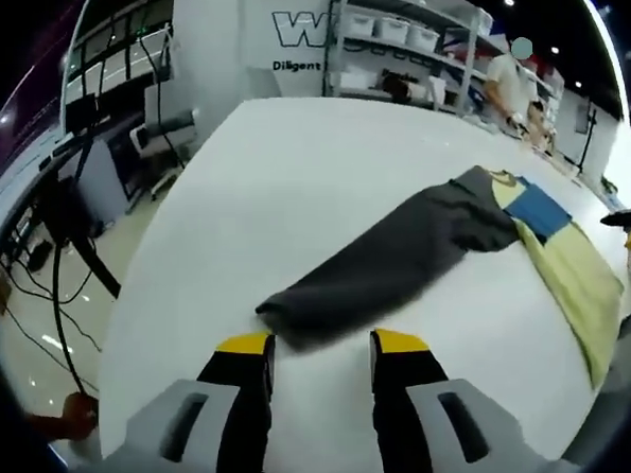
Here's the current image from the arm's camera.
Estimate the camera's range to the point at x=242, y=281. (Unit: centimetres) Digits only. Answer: 16.4
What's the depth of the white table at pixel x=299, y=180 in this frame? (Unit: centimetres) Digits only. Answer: 27.6
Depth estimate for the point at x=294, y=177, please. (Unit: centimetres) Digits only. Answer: 28.2
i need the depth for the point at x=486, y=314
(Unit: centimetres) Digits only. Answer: 13.6
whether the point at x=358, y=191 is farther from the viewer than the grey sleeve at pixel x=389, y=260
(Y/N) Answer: Y
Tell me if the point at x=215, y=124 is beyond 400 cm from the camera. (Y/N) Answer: N
